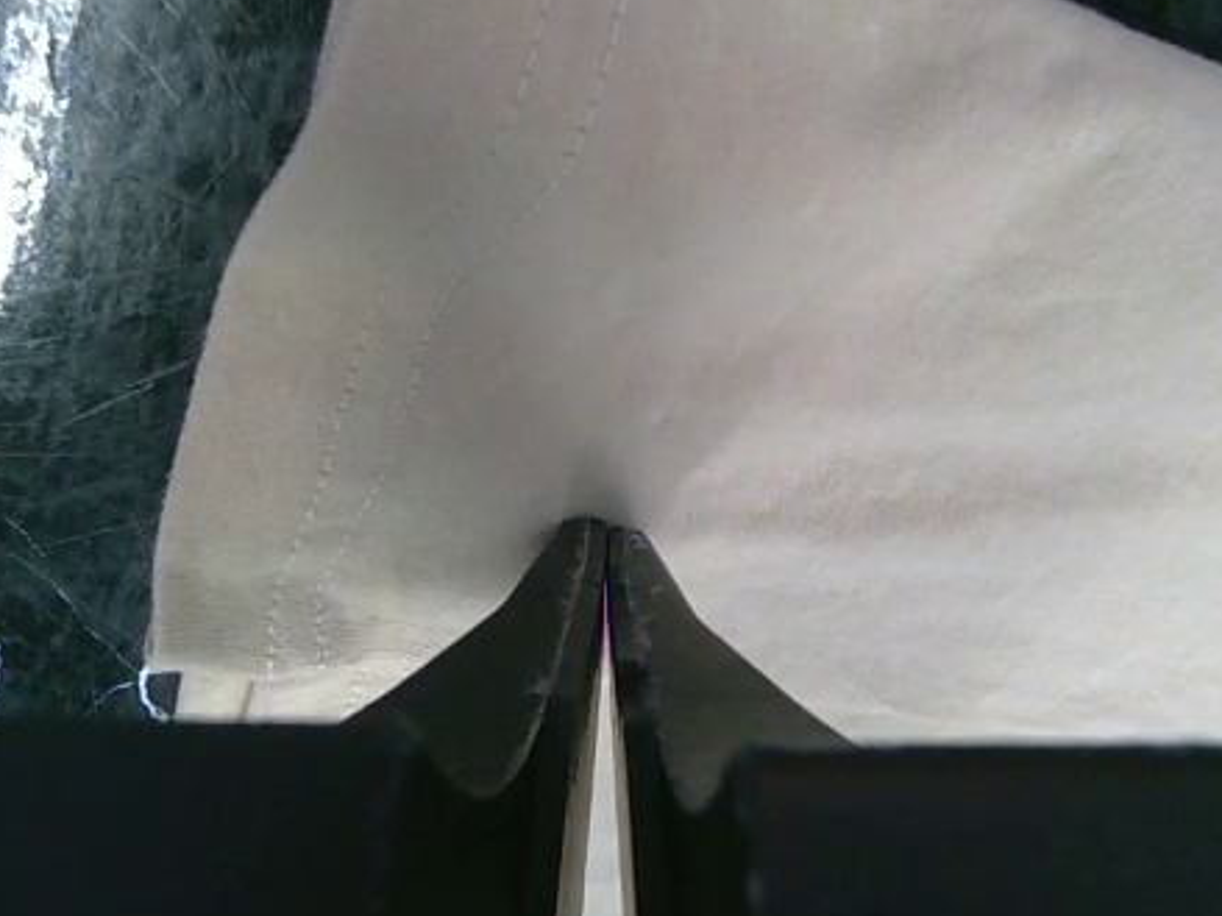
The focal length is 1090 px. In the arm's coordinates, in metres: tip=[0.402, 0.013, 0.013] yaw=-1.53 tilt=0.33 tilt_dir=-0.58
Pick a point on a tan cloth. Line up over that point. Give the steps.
Tan cloth: pixel (1031, 371)
Where the gripper would land: (592, 535)
Error right in the image ≈ 0.060 m
Error up in the image ≈ 0.023 m
Image right, in the arm's axes = (cos(yaw), sin(yaw)) = (cos(-1.53), sin(-1.53)) = (0.041, -0.999)
Image up, in the arm's axes = (-sin(yaw), cos(yaw)) = (0.999, 0.041)
Move = error right × image right + error up × image up = 0.060 × (0.041, -0.999) + 0.023 × (0.999, 0.041) = (0.025, -0.059) m
Goal = tip + move = (0.402, 0.013) + (0.025, -0.059) = (0.427, -0.046) m
Length of the move = √(0.025² + (-0.059)²) = 0.064 m
Lined up already (within 0.02 m)? 0.064 ≥ 0.02, so no
